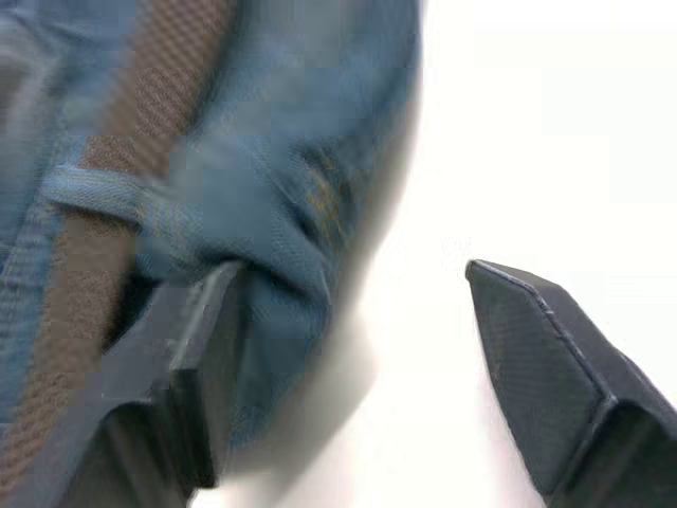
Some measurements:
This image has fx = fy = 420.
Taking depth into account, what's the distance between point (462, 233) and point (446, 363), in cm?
approx. 3.7 cm
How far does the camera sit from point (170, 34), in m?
approx. 0.109 m
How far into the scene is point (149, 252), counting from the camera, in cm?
approx. 9.4 cm
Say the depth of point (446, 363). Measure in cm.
approx. 11.0 cm
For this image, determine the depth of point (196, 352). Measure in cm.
approx. 6.2 cm
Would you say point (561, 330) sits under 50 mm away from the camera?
no
